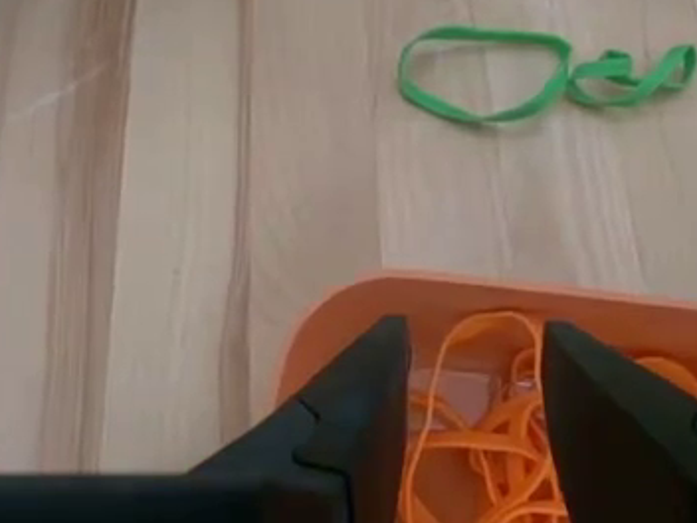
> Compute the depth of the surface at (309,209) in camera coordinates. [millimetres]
The surface at (309,209) sits about 237mm away.
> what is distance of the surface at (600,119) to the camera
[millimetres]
It's 240mm away.
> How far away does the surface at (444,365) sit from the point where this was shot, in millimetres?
Somewhere near 208mm.
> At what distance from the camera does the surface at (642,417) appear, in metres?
Depth: 0.07m.
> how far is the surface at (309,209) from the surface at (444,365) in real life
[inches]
It's about 3in.
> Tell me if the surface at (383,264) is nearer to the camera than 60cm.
yes
